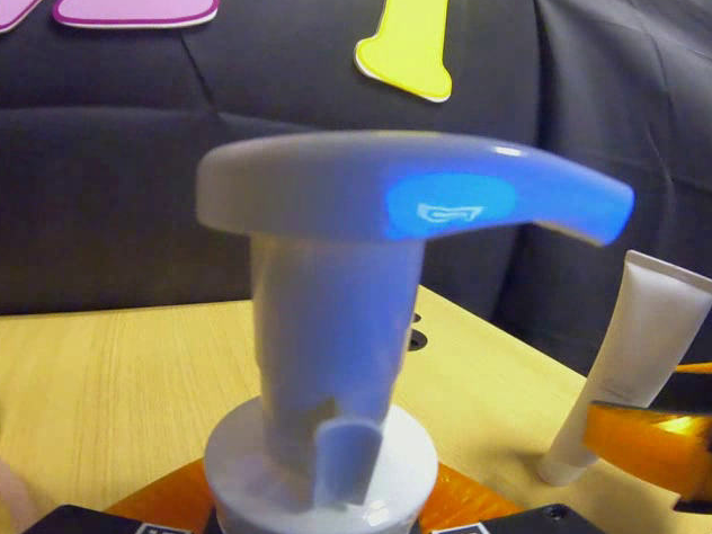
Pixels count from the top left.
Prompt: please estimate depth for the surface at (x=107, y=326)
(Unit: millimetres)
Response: roughly 304 mm

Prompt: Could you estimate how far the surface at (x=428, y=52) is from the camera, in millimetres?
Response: roughly 395 mm

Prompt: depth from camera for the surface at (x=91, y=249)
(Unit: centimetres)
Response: roughly 28.4 cm

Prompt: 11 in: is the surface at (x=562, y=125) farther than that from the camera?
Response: yes

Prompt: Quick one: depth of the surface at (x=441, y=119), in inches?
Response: roughly 17.5 in

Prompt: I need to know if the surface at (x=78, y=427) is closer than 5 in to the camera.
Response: no

